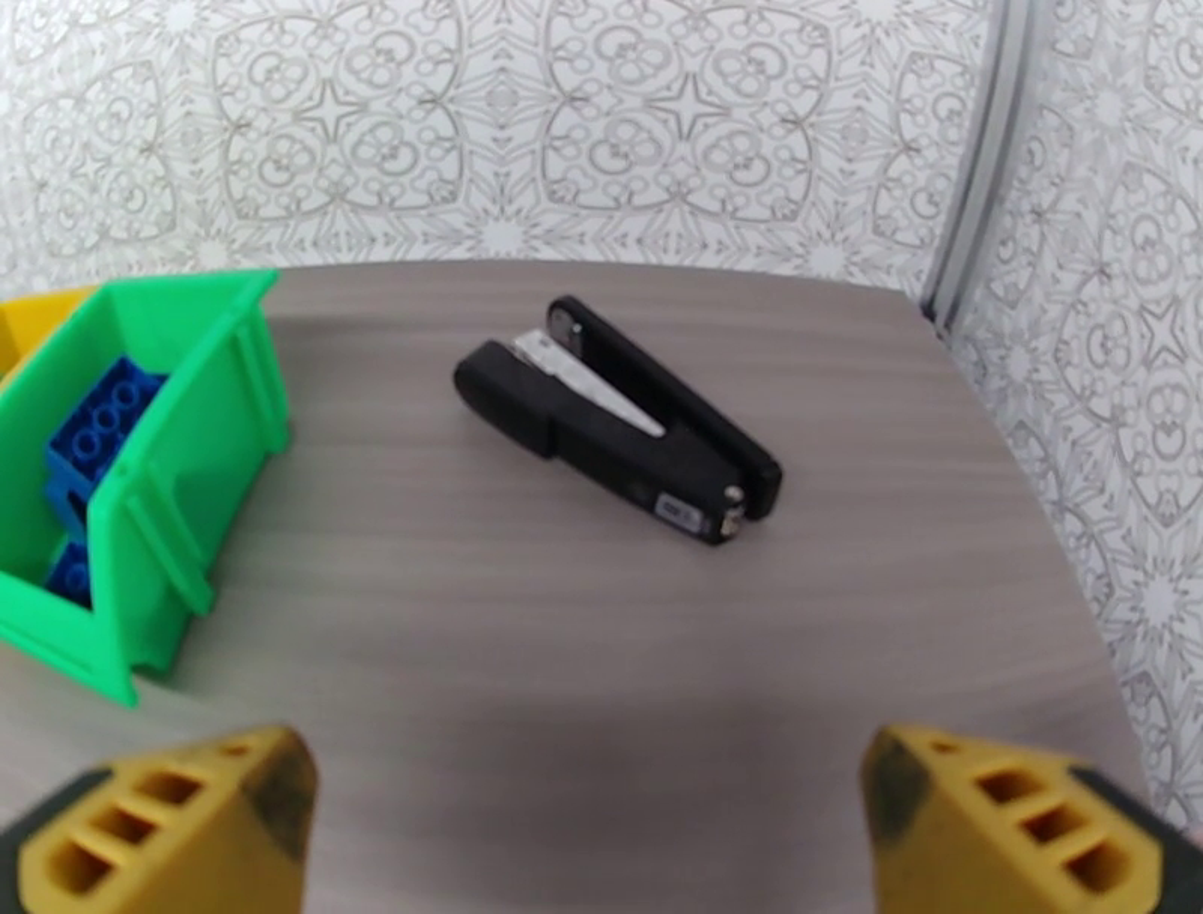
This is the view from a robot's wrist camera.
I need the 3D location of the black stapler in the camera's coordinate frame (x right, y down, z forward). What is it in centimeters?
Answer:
-1.0, -3.0, 26.6
